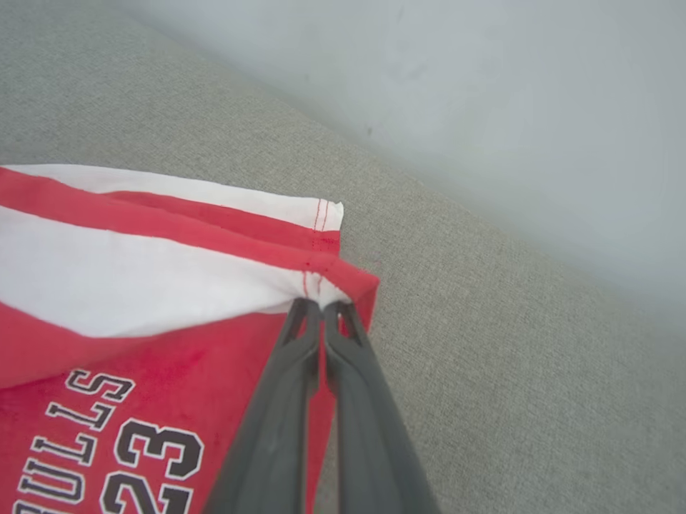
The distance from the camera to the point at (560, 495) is 168 millimetres.
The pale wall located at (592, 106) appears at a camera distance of 286 millimetres.
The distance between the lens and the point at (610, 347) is 225 millimetres.
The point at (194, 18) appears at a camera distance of 431 millimetres.
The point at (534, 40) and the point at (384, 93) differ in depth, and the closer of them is the point at (534, 40).
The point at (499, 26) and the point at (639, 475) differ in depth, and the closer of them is the point at (639, 475).
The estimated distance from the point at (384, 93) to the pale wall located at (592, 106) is 187 millimetres.
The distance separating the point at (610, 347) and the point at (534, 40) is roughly 235 millimetres.
